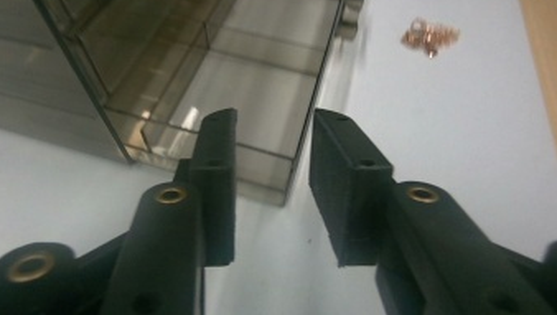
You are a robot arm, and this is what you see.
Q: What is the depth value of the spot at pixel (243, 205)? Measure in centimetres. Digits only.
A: 15.4
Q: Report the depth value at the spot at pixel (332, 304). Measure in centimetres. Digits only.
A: 13.5
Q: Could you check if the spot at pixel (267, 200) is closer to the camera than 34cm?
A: Yes
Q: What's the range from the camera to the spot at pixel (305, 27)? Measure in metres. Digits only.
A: 0.217
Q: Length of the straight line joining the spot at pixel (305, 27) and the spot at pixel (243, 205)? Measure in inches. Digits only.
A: 4.8
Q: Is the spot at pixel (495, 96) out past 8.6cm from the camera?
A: Yes
